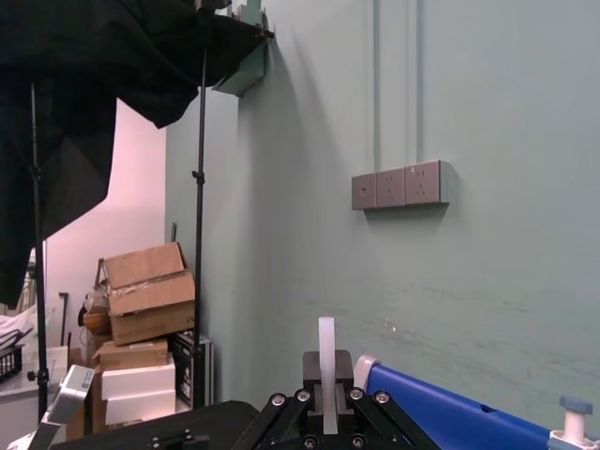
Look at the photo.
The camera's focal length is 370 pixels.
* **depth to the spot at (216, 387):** 1.788 m
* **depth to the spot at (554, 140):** 0.604 m
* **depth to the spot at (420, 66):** 0.823 m
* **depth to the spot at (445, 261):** 0.768 m
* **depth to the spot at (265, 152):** 1.401 m
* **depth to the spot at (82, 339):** 2.351 m
